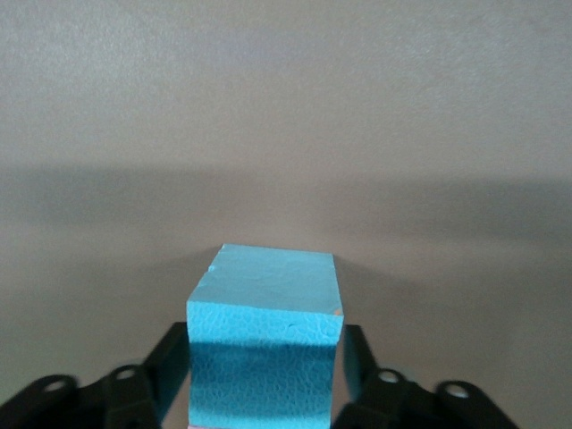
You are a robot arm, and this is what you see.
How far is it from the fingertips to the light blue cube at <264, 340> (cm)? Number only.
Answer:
4
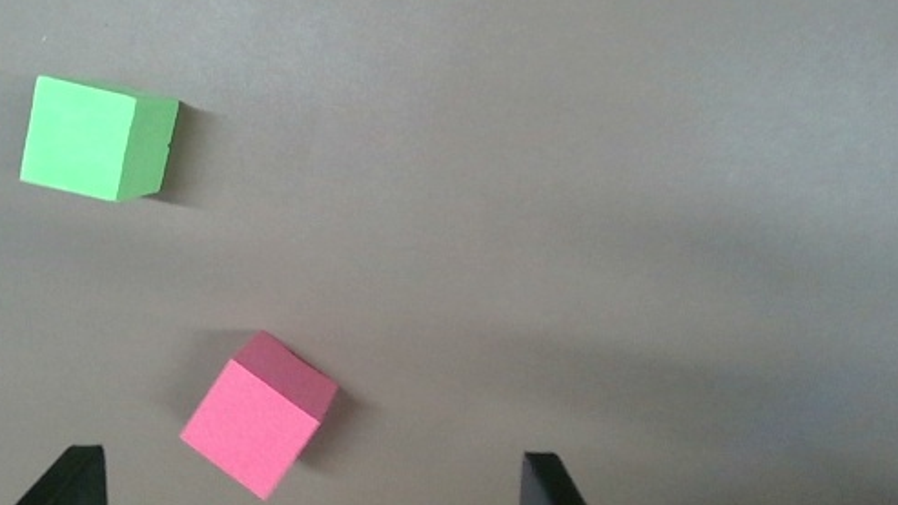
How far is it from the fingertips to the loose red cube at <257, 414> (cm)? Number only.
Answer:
24
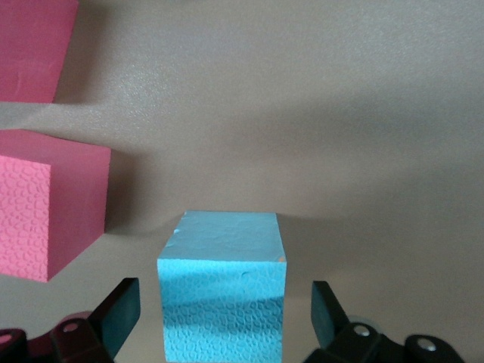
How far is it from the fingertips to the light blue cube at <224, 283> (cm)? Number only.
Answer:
4
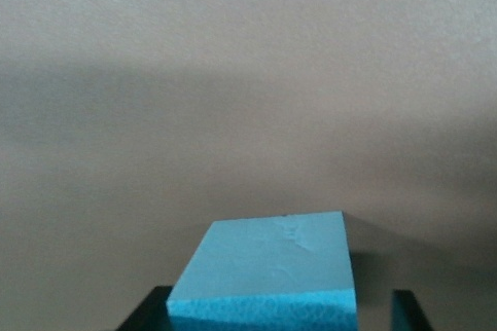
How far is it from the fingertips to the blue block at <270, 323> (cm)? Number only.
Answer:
5
